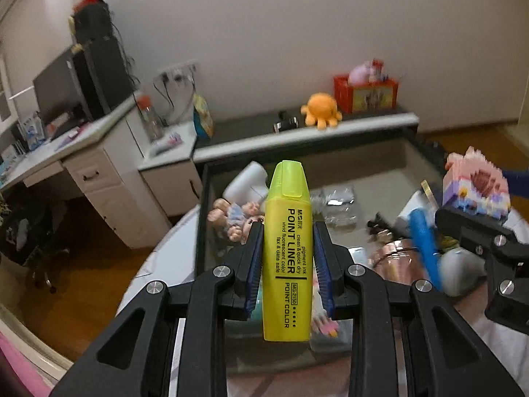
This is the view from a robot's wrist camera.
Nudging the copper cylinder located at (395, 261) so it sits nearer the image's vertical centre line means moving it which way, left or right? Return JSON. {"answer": "left"}
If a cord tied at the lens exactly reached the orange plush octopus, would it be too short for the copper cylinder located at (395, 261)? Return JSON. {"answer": "no"}
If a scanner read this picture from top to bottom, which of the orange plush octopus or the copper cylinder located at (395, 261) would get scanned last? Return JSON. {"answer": "the copper cylinder"}
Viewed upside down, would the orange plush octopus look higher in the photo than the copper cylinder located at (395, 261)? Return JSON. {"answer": "no"}
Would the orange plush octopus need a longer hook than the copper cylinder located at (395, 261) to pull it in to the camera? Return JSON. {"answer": "yes"}
